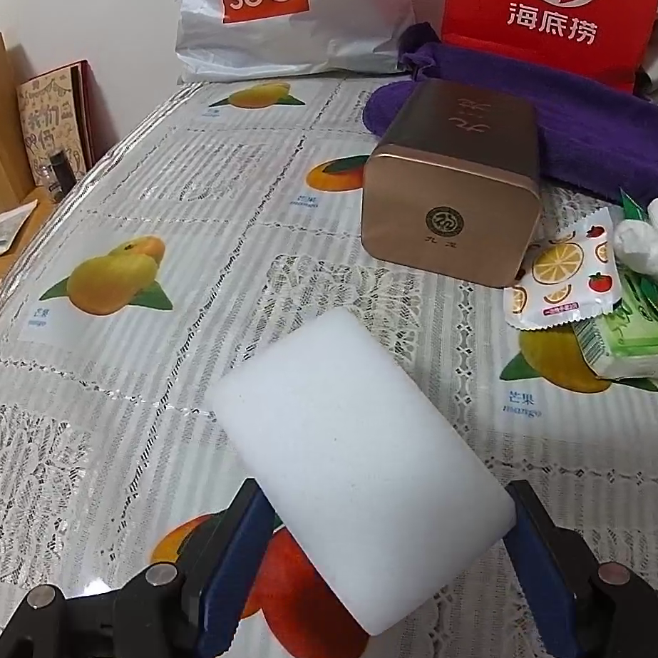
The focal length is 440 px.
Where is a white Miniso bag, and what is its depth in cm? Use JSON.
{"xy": [331, 13], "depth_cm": 29.3}
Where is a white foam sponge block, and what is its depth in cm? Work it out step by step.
Pixel: (387, 502)
Opposite edges: (283, 521), (431, 404)
Size in the image = sqrt((431 - 283)^2 + (521 - 404)^2) = 189 px
Physical size ≈ 4.7 cm
Depth = focal length * physical size / size in the image = 440 * 4.7 / 189 = 10.9 cm
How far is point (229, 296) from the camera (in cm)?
20.4
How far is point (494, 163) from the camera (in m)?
0.175
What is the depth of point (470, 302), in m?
0.214
